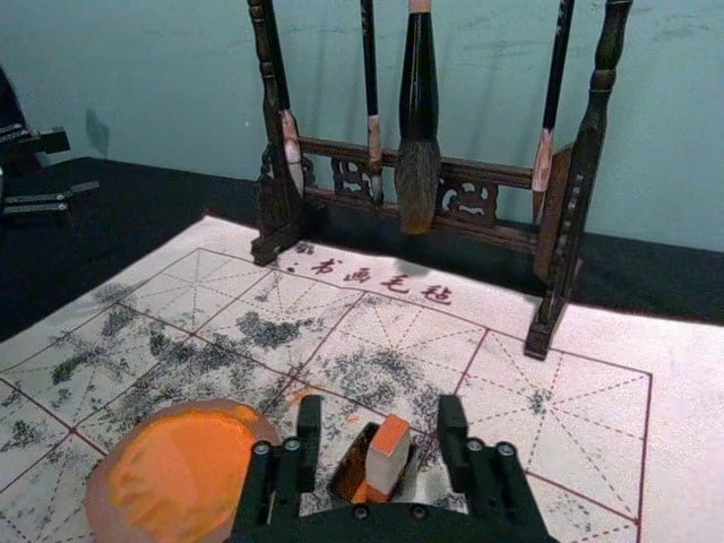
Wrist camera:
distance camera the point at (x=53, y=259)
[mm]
465 mm
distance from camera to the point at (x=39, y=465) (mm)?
259 mm
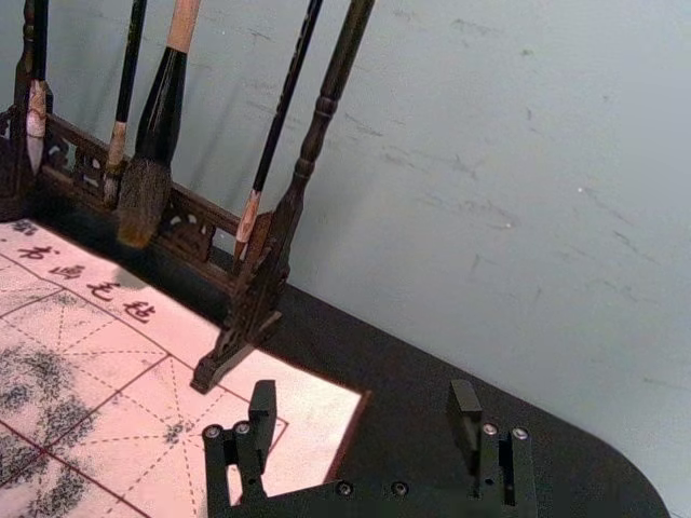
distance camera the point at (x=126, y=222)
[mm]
301 mm
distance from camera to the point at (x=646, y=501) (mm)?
353 mm
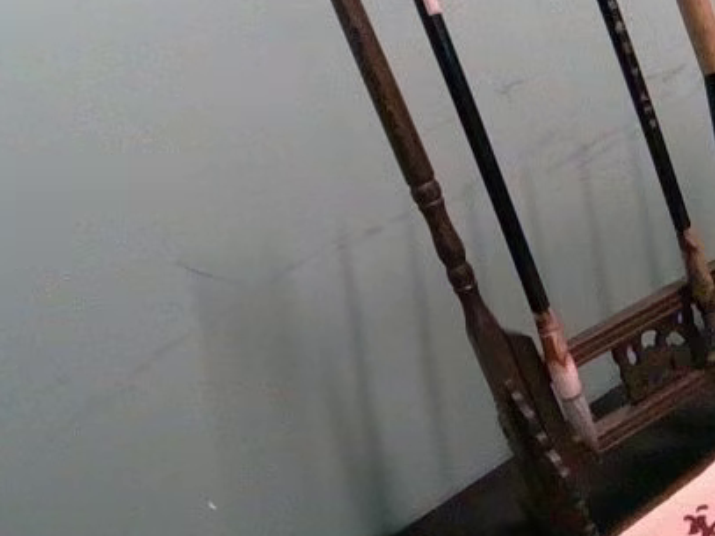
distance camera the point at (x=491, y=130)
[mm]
405 mm
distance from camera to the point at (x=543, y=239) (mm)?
424 mm
